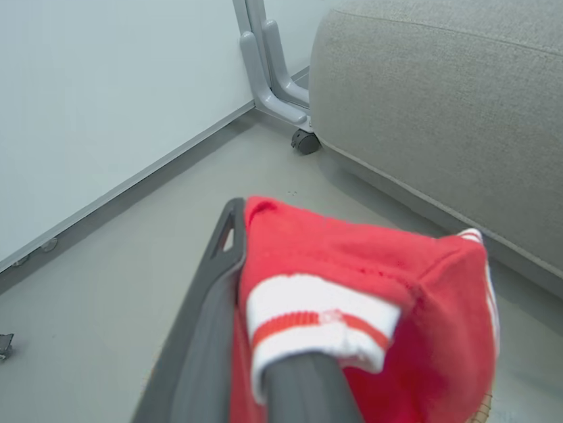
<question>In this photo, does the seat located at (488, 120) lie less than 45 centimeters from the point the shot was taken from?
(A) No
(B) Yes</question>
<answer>B</answer>
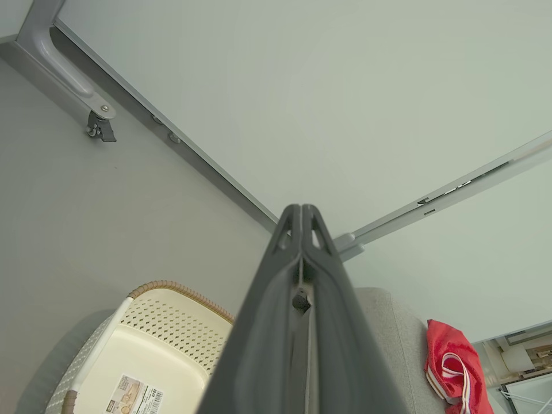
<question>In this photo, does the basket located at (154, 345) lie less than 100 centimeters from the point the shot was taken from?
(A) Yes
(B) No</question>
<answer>A</answer>
